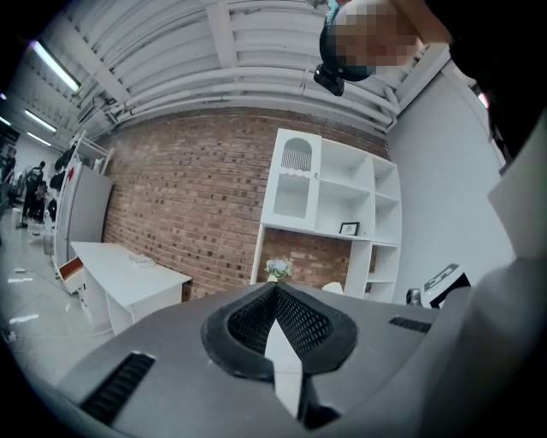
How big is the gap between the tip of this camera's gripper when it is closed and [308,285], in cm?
100.4

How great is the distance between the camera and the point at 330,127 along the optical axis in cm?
118.2

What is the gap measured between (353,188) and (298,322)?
897mm

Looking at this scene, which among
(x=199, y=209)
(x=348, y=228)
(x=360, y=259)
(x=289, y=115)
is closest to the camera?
(x=360, y=259)

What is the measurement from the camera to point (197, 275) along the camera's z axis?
928mm

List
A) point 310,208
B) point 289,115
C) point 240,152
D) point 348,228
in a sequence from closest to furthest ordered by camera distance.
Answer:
point 310,208 < point 348,228 < point 240,152 < point 289,115

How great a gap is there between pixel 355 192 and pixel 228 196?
97.4 cm

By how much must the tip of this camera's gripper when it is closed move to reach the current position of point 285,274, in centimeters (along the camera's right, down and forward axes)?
(5.7, 29.8, 64.2)

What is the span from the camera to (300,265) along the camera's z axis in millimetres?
967

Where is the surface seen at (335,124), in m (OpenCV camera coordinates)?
(0.691, -1.051, 1.196)

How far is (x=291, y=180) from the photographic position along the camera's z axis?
731 millimetres

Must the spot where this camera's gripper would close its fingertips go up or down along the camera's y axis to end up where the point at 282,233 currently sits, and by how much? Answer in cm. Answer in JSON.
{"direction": "down", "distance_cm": 7.2}

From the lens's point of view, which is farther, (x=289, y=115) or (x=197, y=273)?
(x=289, y=115)

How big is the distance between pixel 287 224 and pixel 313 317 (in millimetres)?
627

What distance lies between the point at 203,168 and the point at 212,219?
0.498m

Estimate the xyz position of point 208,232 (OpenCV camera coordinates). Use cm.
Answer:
(-54.3, 12.4, 98.5)

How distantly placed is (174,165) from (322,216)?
1.478 m

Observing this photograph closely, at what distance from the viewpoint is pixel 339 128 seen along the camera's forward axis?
3.896 feet

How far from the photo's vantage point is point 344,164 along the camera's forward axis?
0.991m

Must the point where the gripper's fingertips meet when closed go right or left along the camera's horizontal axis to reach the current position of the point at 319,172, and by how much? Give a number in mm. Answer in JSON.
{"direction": "right", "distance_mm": 262}

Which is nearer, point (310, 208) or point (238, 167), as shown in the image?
point (310, 208)

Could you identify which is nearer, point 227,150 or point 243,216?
point 243,216

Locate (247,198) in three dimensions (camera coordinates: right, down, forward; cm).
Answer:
(-22.0, -14.9, 103.4)

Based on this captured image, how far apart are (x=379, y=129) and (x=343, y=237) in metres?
1.678

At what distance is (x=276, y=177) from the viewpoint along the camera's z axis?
2.380 feet

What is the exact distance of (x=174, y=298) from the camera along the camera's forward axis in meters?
0.706

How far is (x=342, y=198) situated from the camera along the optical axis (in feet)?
3.196
